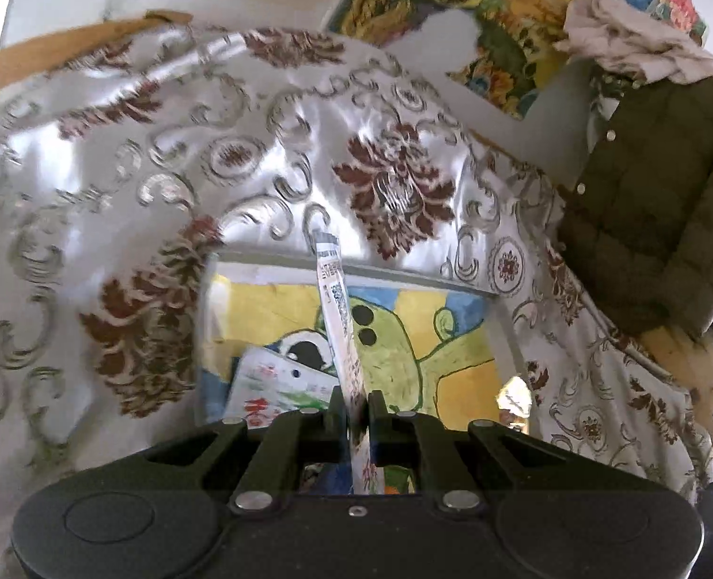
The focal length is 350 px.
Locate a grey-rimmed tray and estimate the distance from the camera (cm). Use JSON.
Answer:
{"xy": [354, 266], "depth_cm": 35.7}

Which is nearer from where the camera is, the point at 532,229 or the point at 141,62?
the point at 141,62

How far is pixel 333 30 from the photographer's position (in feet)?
2.136

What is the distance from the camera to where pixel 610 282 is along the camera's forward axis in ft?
1.932

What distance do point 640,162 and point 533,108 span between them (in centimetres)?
36.9

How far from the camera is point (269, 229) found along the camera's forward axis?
0.335 metres

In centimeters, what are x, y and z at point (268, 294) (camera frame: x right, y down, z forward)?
(-8.3, 0.4, 32.6)

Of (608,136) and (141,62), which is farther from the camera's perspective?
(608,136)

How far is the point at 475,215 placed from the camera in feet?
1.568

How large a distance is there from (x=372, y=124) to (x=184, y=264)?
11.82 inches

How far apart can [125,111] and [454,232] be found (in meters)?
0.435

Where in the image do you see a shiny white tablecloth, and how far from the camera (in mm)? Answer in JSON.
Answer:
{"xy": [117, 176], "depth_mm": 282}

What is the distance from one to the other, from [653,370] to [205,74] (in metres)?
0.854

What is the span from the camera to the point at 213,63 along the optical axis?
39.6cm

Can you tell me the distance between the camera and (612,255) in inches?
22.94

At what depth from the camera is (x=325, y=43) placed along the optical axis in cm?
48.8

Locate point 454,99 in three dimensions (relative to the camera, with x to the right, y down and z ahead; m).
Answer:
(0.243, -0.480, 0.775)

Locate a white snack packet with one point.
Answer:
(337, 313)

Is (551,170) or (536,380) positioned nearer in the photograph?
(536,380)

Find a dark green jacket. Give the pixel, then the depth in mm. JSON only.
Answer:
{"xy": [652, 214], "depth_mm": 500}

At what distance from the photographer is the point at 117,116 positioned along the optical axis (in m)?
0.288
